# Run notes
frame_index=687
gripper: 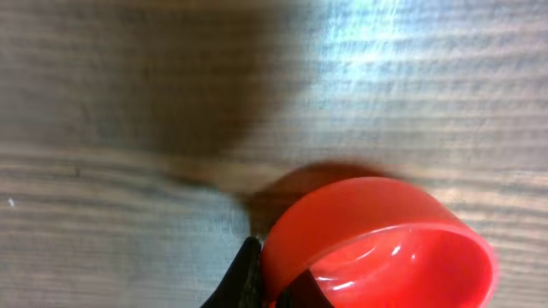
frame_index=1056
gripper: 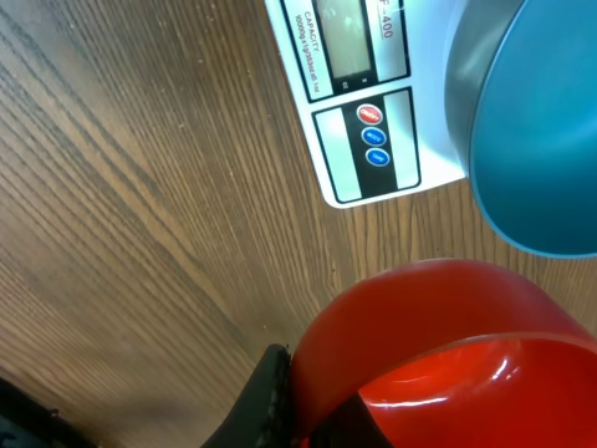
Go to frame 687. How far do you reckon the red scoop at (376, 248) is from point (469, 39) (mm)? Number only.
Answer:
72
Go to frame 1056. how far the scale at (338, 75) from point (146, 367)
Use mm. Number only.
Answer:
304
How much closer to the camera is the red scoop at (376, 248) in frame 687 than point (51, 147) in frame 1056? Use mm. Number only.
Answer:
130
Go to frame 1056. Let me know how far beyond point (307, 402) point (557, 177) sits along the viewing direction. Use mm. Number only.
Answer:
150
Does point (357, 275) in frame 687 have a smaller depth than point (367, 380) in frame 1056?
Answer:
Nope
